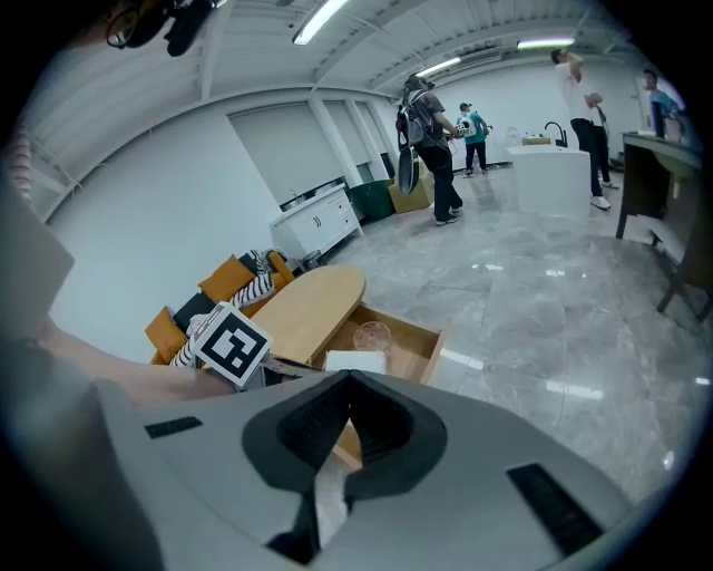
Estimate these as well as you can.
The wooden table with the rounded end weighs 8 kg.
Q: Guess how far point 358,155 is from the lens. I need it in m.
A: 3.04
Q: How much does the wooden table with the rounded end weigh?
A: The wooden table weighs 8 kg.
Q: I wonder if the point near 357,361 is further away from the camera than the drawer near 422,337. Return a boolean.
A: false
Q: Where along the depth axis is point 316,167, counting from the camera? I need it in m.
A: 2.48
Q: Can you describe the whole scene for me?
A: This is a wide fisheye view of a bright white room with a shiny grey marble-look floor and several people standing toward the back. A gripper fills the foreground, with a rounded wooden table and its open drawer just beyond it. Orange and dark cushions sit to the left, and a white cabinet stands against the wall.
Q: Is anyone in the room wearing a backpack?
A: Yes, one person is.
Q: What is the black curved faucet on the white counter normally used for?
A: Dispensing water.
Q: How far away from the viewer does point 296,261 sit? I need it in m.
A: 2.34
